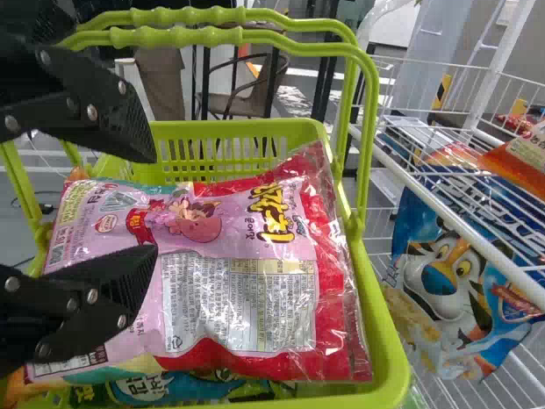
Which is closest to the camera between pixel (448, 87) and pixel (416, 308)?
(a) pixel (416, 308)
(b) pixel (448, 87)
a
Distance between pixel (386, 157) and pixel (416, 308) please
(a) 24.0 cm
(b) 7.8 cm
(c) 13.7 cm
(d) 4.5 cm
a
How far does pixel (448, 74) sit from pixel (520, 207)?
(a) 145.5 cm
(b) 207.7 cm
b
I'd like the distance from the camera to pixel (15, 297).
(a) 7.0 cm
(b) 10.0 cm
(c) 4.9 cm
b
